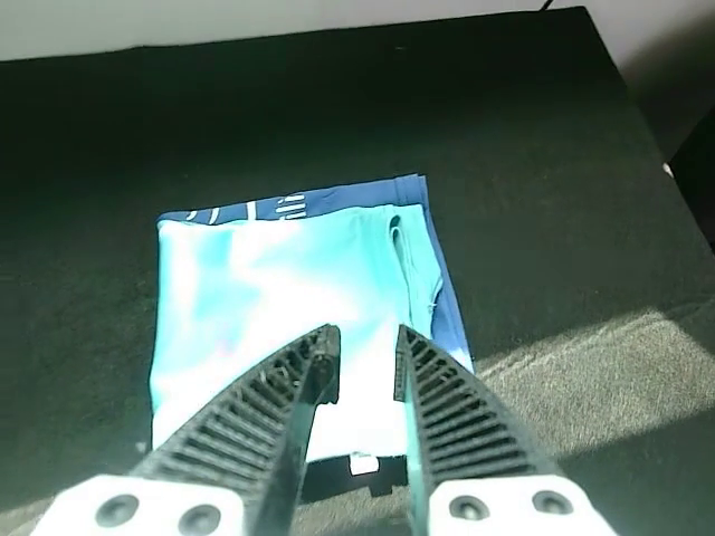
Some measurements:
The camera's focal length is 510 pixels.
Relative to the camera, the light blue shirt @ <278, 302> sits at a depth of 30.3 centimeters.
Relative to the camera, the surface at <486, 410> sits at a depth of 9.9 centimeters.
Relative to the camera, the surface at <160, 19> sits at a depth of 38.3 centimeters.
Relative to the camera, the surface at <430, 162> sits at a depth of 40.0 centimeters.
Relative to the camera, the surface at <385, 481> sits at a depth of 31.6 centimeters.
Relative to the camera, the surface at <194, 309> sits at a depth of 29.9 centimeters.
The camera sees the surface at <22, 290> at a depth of 32.0 centimeters.
